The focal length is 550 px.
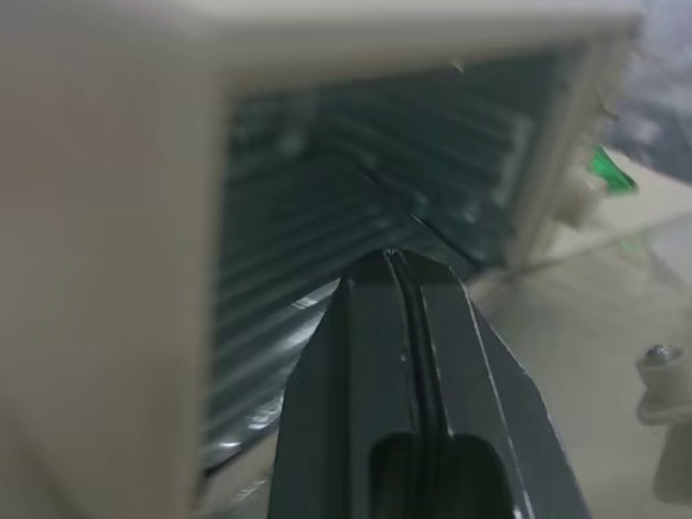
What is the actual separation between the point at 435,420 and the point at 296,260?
24.4 cm

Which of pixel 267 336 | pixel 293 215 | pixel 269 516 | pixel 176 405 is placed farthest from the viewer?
pixel 293 215

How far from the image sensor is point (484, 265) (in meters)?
0.351

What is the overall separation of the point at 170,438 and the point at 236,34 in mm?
91

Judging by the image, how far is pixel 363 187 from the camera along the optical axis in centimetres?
38.8

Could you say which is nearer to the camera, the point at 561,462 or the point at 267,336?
the point at 561,462

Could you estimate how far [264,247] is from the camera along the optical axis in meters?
0.305

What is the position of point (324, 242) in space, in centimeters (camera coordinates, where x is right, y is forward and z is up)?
(-1.3, 32.4, 1.0)

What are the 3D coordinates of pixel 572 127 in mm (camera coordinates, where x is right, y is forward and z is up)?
(127, 301, 74)

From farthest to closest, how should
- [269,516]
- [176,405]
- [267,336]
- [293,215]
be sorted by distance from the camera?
[293,215]
[267,336]
[176,405]
[269,516]

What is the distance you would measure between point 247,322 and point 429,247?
0.139 m

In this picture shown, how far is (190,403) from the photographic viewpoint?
0.407ft

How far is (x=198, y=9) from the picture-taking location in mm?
90

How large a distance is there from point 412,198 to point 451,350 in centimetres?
31.8

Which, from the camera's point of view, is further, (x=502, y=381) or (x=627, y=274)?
(x=627, y=274)

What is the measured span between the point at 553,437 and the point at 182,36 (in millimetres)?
80

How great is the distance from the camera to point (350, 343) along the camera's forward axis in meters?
0.067

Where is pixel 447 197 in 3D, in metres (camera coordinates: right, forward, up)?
(0.067, 0.364, 0.041)

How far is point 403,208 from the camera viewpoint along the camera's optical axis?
377 mm

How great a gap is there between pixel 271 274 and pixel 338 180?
0.124 m

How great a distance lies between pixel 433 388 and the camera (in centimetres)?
6.4

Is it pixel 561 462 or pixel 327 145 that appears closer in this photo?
pixel 561 462

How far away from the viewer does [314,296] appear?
27.9 cm
